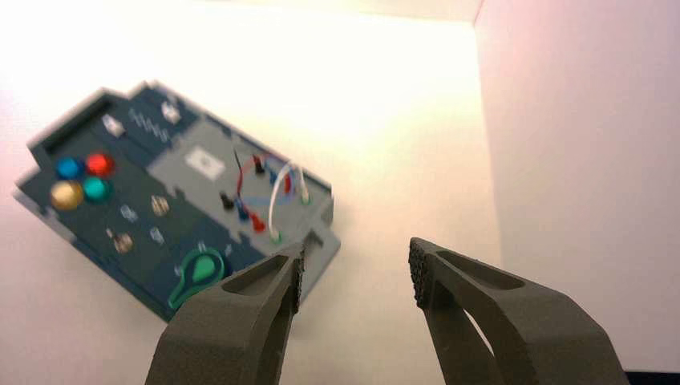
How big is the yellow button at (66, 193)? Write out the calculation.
True span: about 3.4 cm
Endpoints: (66, 181), (66, 210)
Span in pixels = 210 - 181 = 29 px
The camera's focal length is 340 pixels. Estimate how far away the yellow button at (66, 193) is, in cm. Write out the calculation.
Depth = focal length * true span / span in pixels = 340 * 3.4 / 29 = 39.9 cm
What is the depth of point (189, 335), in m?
0.070
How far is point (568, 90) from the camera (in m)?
0.370
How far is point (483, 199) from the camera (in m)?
0.507
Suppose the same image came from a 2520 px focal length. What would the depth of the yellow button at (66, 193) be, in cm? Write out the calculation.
Depth = focal length * true span / span in pixels = 2520 * 3.4 / 29 = 295.4 cm
